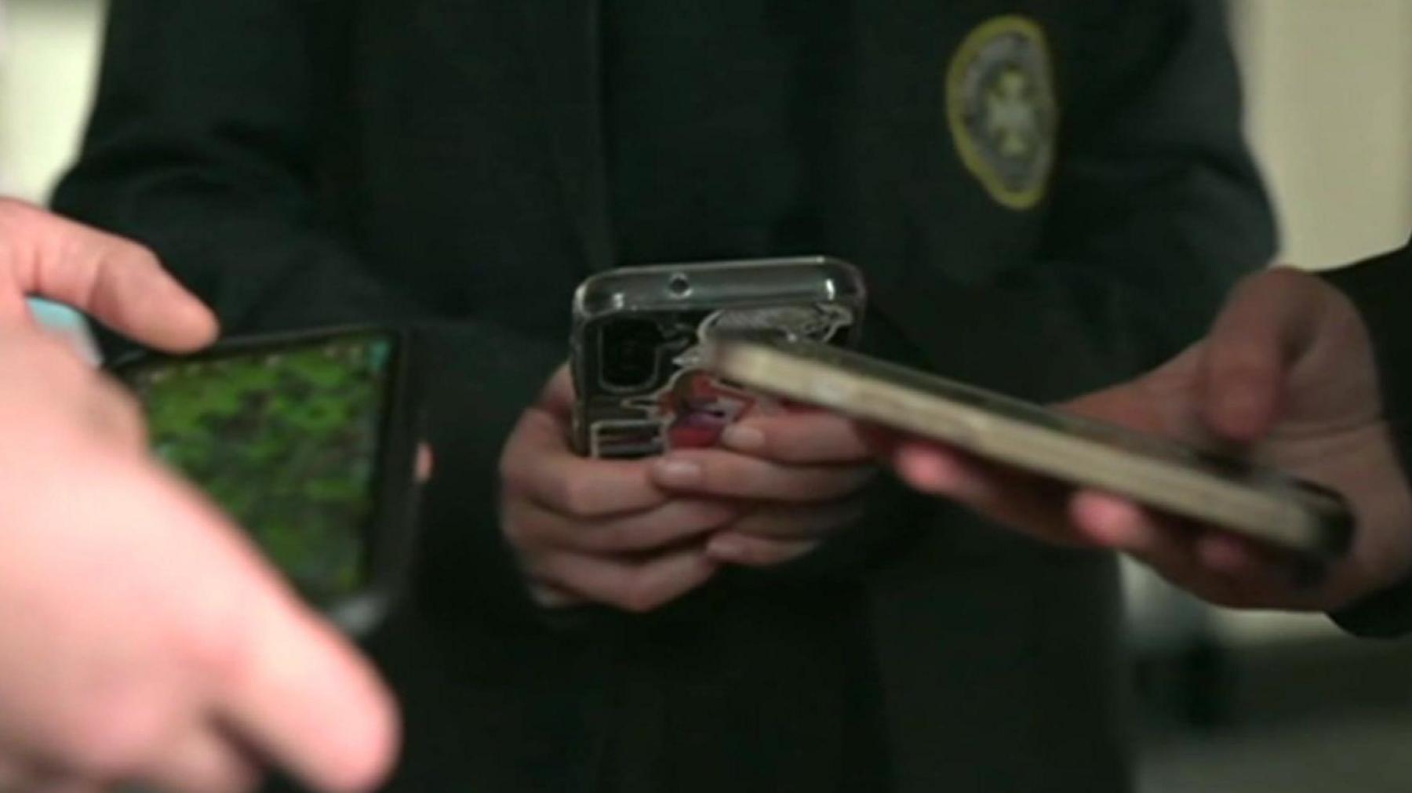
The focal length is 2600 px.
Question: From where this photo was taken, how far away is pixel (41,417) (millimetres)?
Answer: It's 503 millimetres away.

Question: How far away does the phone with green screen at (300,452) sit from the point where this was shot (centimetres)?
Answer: Somewhere near 62.9 centimetres.

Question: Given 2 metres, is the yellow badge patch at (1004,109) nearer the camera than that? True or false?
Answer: True

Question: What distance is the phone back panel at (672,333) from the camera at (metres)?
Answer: 0.740 metres.

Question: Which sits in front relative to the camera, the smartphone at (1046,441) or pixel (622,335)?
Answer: The smartphone at (1046,441) is closer to the camera.

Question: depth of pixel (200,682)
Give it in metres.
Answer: Maybe 0.491 metres.

